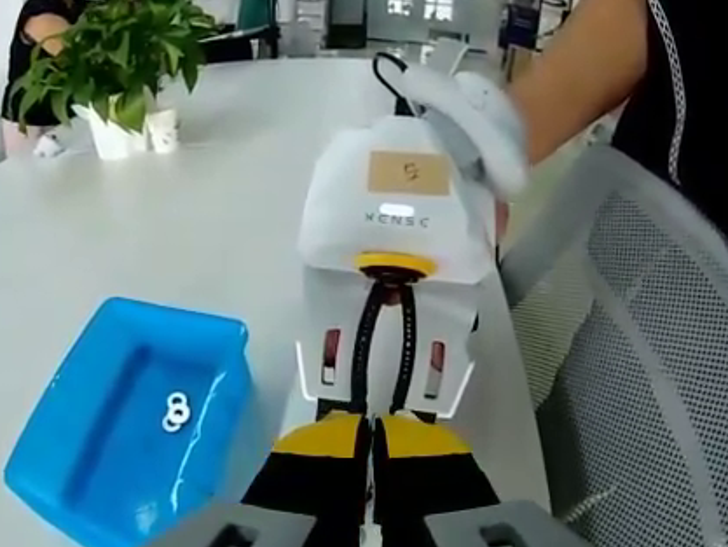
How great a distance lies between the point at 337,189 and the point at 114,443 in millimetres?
230

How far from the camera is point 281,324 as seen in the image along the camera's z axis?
29.1 cm

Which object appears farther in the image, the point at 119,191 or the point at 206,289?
the point at 119,191

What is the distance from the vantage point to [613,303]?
24.7 cm

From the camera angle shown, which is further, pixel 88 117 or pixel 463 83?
pixel 88 117

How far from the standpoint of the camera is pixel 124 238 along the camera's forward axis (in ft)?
1.21

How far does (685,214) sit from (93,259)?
0.56m

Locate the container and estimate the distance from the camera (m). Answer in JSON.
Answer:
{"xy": [102, 425], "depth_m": 0.196}

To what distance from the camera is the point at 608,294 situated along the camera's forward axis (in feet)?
0.83

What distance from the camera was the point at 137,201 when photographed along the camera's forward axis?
433 millimetres

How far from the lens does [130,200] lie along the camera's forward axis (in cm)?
43.7

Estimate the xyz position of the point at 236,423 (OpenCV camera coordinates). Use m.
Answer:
(-0.084, 0.100, 0.220)

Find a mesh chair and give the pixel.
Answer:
[676,408]

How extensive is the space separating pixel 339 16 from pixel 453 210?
608.8cm

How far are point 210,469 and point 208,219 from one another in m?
0.30

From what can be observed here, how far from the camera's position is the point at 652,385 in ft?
0.60

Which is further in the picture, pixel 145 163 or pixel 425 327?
pixel 145 163

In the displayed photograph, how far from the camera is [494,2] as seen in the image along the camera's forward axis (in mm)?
4322

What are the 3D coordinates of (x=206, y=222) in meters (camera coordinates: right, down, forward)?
(-0.183, -0.057, 0.399)
